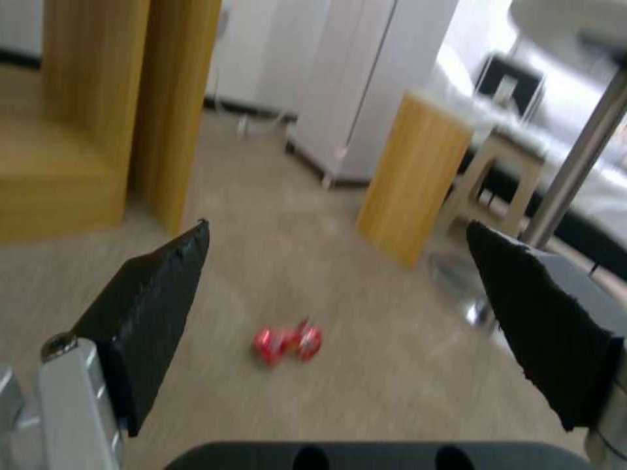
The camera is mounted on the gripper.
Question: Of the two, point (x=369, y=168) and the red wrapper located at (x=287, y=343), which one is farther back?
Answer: point (x=369, y=168)

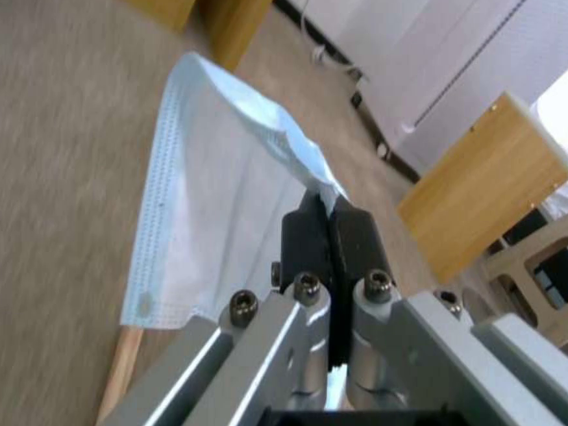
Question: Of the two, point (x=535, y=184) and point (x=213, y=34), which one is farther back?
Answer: point (x=535, y=184)

